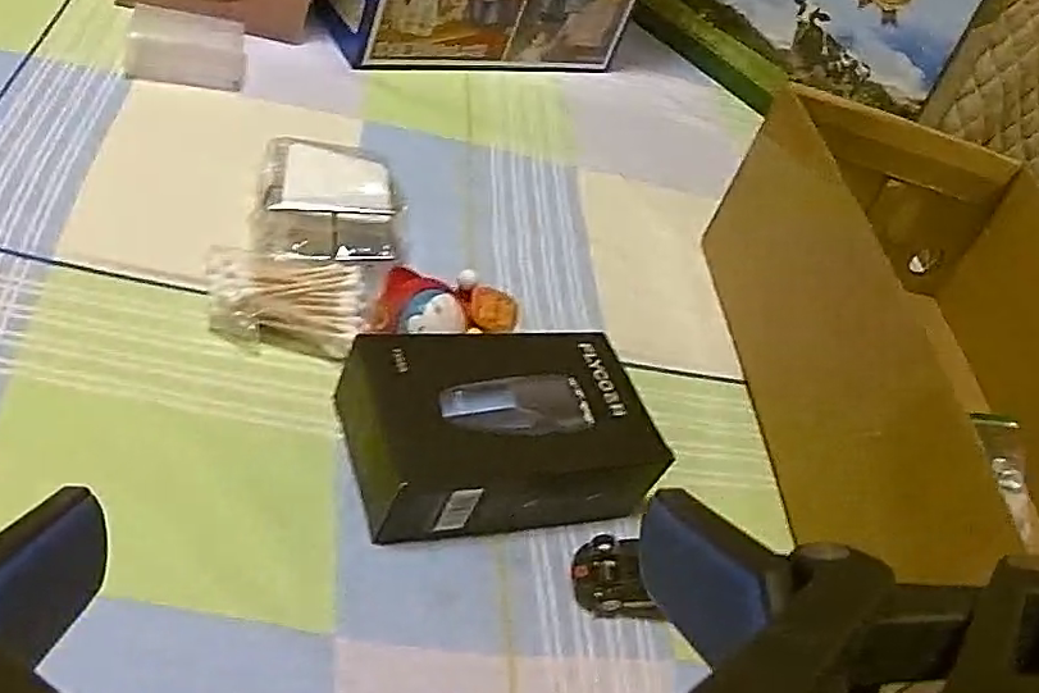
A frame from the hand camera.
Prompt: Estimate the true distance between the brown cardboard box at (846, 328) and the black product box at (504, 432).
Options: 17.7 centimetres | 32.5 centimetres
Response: 17.7 centimetres

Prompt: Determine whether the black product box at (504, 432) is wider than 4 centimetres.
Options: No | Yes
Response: Yes

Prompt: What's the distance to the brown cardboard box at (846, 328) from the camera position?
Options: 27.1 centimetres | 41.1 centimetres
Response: 41.1 centimetres

